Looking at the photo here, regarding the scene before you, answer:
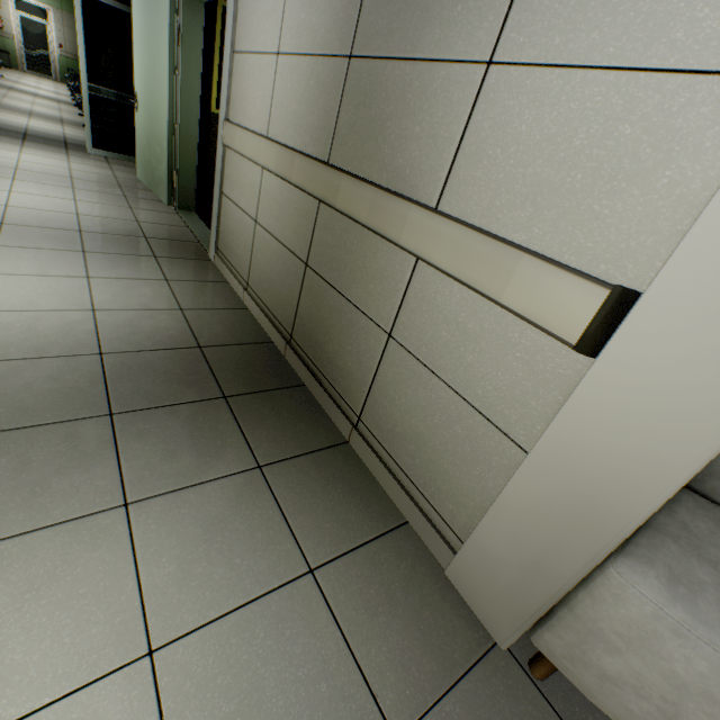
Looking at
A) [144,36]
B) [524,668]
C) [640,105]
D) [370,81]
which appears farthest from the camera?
[144,36]

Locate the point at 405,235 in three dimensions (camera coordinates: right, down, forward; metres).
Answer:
(0.18, -0.48, 1.38)

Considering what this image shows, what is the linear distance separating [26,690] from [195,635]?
37cm

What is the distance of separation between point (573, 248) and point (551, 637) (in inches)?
44.9

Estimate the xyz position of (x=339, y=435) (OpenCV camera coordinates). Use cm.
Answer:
(-11, 40, 191)

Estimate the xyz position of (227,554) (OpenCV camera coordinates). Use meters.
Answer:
(-0.46, 0.67, 1.25)

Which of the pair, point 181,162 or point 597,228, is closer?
point 597,228

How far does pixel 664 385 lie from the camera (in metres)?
0.82

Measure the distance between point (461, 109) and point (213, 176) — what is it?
445 cm

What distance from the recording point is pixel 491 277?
1114 millimetres

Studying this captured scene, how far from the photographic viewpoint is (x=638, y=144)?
0.84 metres

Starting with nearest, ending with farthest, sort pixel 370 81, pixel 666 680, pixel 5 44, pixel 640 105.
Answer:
pixel 640 105
pixel 666 680
pixel 370 81
pixel 5 44

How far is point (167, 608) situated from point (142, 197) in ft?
16.5

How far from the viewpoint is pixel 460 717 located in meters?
1.05

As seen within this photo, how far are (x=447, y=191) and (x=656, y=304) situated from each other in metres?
0.75

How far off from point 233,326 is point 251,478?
1.32 m

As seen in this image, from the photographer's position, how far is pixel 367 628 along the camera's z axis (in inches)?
46.4

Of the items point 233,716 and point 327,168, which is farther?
point 327,168

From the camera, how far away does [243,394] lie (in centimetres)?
197

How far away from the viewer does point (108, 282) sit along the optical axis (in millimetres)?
2572

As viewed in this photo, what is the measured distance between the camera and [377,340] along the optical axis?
5.44 ft

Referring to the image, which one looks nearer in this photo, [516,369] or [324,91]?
[516,369]

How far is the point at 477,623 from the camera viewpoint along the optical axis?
1289 mm
